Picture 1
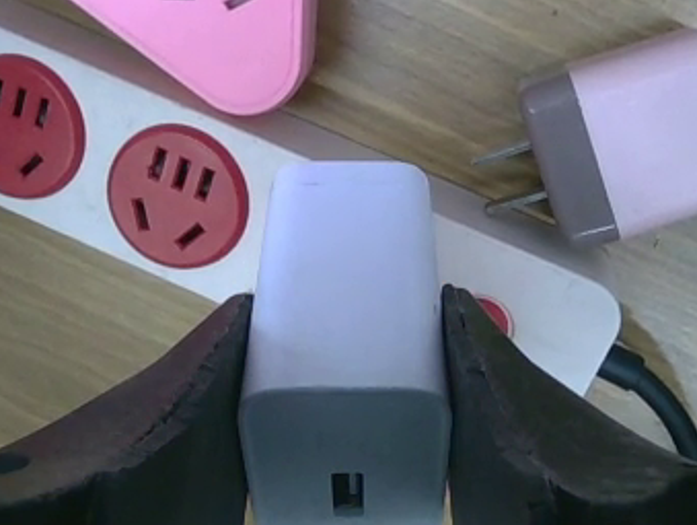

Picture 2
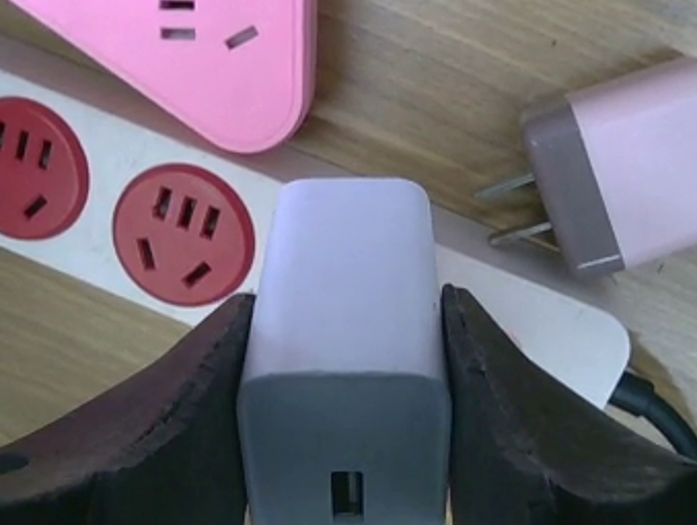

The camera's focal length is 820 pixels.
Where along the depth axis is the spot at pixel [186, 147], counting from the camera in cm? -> 19.6 cm.
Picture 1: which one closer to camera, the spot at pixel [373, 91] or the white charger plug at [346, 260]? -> The white charger plug at [346, 260].
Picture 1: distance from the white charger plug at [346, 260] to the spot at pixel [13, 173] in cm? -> 11.2 cm.
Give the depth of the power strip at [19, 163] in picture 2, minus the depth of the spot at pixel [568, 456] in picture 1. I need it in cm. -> 12.6 cm.
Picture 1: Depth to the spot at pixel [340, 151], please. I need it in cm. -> 20.6 cm.
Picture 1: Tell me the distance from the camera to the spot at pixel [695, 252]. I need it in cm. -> 20.9 cm.
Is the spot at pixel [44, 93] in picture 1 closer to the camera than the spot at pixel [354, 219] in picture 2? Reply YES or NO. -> NO.
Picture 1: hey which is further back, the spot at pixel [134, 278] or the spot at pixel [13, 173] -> The spot at pixel [134, 278].
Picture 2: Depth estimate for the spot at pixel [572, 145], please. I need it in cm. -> 17.8 cm.
